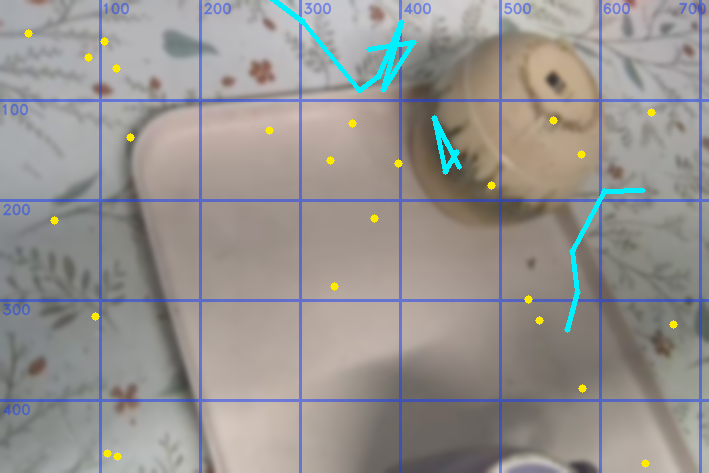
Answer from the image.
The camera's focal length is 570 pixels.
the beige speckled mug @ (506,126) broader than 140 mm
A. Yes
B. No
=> B.
